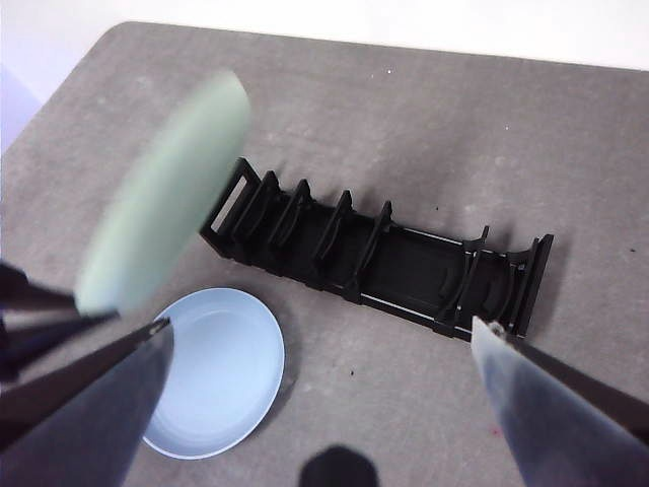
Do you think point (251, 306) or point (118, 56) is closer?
point (251, 306)

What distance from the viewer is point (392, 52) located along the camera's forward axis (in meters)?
0.751

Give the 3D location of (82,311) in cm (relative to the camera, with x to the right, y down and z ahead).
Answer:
(-20.5, 5.7, 37.7)

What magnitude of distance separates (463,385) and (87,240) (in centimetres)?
57.7

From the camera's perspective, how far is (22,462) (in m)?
0.072

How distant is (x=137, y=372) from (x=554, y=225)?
0.546 metres

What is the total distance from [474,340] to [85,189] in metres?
0.772

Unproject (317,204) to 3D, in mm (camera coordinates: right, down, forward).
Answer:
(-20, -51, 616)

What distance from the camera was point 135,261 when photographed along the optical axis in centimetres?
35.8

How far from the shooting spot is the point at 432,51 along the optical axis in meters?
0.732

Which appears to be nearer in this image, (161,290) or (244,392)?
(244,392)

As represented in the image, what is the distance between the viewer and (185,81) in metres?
0.832

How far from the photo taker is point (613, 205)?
548 millimetres

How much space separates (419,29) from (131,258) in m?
0.579

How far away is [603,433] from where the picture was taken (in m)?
0.083

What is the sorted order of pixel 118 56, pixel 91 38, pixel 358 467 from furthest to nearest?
pixel 91 38
pixel 118 56
pixel 358 467

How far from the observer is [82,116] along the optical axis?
845mm

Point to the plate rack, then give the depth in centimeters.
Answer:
[380,253], 57.9 centimeters
